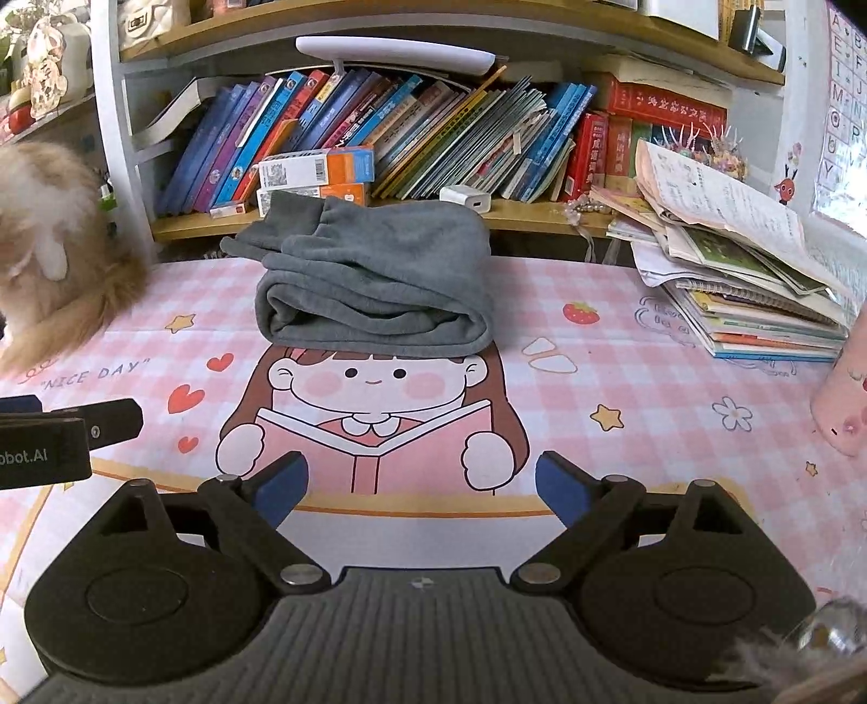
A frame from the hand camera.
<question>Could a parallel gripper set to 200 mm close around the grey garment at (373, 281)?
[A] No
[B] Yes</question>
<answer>B</answer>
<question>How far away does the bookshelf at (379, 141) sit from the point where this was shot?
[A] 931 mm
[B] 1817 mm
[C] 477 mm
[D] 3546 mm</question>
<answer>C</answer>
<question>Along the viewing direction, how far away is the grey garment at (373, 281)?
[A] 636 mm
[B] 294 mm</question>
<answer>B</answer>
